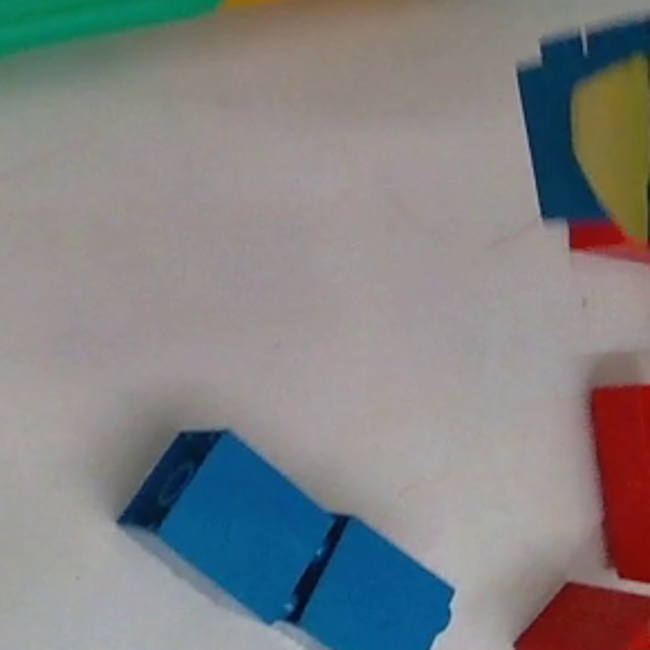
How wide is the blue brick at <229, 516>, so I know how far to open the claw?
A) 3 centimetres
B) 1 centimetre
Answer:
A)
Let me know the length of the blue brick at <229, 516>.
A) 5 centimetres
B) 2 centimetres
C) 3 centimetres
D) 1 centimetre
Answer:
A)
